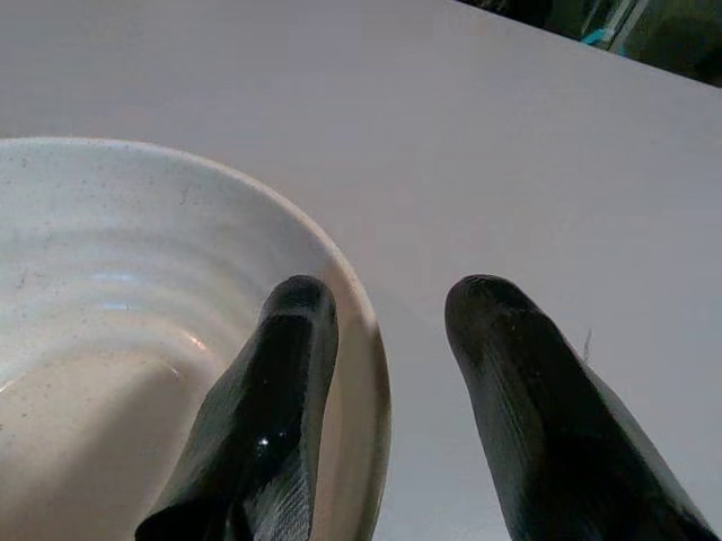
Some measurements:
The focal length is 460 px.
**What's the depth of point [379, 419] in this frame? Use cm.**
9.6cm

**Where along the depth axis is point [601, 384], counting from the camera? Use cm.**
6.7cm

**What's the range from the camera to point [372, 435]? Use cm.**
9.4cm

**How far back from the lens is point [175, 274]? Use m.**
0.146m

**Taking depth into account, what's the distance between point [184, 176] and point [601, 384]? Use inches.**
4.7in

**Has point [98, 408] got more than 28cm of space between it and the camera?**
No

